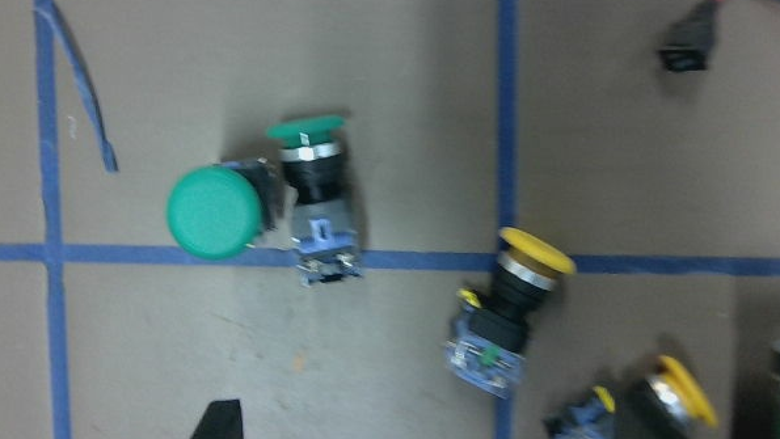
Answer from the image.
> Relative to the gripper, how far over to the left or right is the green cap at pixel (213,203)? No need to be exact.
Left 79mm.
> Would the green cap at pixel (213,203) remain out ahead of the end effector after it moves 140mm forward? Reply YES or NO.
NO.
